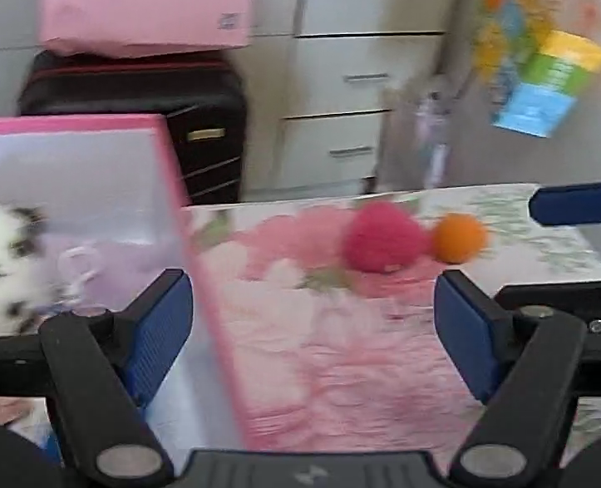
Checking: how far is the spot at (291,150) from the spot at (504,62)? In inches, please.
21.2 inches
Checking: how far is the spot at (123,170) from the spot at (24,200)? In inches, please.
2.9 inches
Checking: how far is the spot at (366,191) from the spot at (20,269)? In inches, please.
48.9 inches
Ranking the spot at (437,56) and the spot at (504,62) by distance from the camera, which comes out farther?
the spot at (437,56)
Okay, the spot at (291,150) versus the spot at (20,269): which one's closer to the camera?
the spot at (20,269)
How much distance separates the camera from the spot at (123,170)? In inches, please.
16.1 inches
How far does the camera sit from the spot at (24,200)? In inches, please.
15.8 inches
